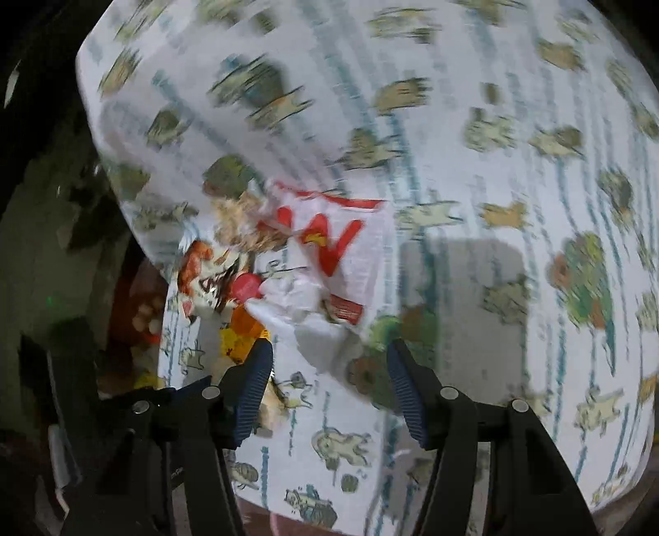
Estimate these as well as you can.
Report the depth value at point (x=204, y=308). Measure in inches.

8.8 in

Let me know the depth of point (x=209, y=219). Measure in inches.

10.5 in

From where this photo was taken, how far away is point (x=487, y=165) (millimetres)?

154 mm

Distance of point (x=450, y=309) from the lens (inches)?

6.1 in

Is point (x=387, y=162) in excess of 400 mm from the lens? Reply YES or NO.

NO

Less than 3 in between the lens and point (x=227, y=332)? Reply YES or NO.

NO

